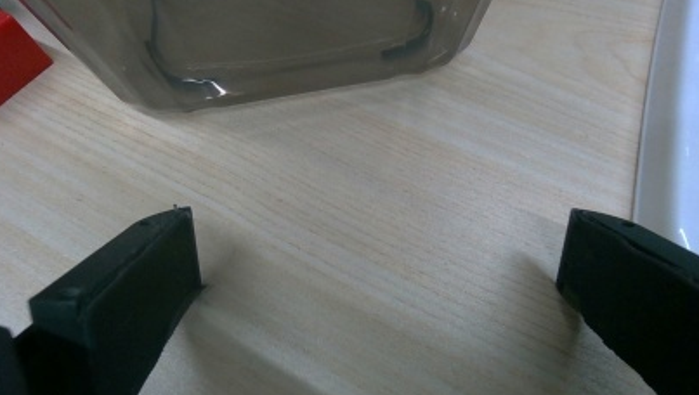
[request] Tell me the distance from the camera to the red brick at x=4, y=54. [centimeters] Return JSON.
[reply] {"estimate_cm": 11.7}
[request] How far back from the lens is pixel x=548, y=293, in centimeters? Return JSON.
[reply] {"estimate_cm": 9.7}
[request] Please report the distance between the lens and pixel x=399, y=94. [centimeters] Return JSON.
[reply] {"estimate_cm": 12.7}
[request] Where along the depth axis is pixel x=408, y=80, counting from the camera, in centimeters? Return JSON.
[reply] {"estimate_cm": 13.0}
[request] Estimate the distance between the camera and pixel x=120, y=120. [centimeters] Return JSON.
[reply] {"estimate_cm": 12.1}
[request] Give the depth of pixel x=675, y=135 relative to the camera. [centimeters] Return JSON.
[reply] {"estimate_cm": 11.4}
[request] Tell me the distance from the viewpoint to pixel x=129, y=122. [centimeters] Return JSON.
[reply] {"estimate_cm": 12.1}
